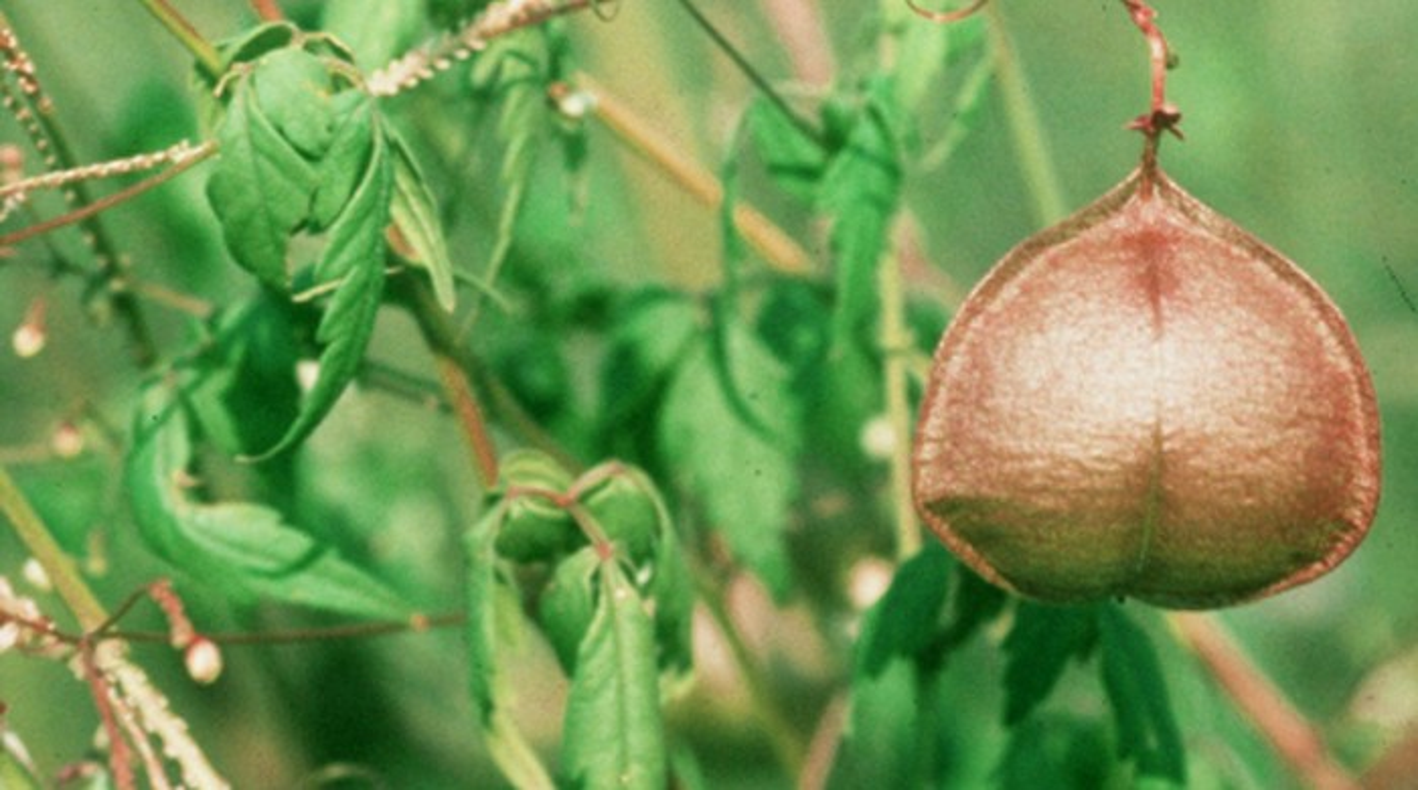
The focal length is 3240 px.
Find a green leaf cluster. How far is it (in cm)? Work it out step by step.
Position in the image: (317, 191)
Endpoints: (280, 25), (349, 381)
Apparent size = √((349 − 280)² + (381 − 25)²) = 363 px
True size ≈ 2.3 cm
Distance from the camera = focal length × true size ÷ apparent size = 3240 × 2.3 ÷ 363 = 20.5 cm
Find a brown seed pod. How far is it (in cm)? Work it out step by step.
Position in the image: (1149, 414)
Endpoints: (922, 406), (1376, 422)
Apparent size = √((1376 − 922)² + (422 − 406)²) = 454 px
True size ≈ 3.0 cm
Distance from the camera = focal length × true size ÷ apparent size = 3240 × 3.0 ÷ 454 = 21.4 cm
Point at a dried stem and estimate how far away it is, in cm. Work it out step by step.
Position in the image: (683, 173)
Endpoints: (556, 86), (811, 270)
Apparent size = √((811 − 556)² + (270 − 86)²) = 314 px
True size ≈ 2.8 cm
Distance from the camera = focal length × true size ÷ apparent size = 3240 × 2.8 ÷ 314 = 28.9 cm
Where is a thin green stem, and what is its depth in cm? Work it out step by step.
Position in the image: (898, 402)
Endpoints: (890, 256), (906, 556)
Apparent size = √((906 − 890)² + (556 − 256)²) = 300 px
True size ≈ 2.5 cm
Distance from the camera = focal length × true size ÷ apparent size = 3240 × 2.5 ÷ 300 = 27.0 cm
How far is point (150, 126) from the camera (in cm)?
29.0
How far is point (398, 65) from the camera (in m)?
0.231
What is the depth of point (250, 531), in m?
0.240
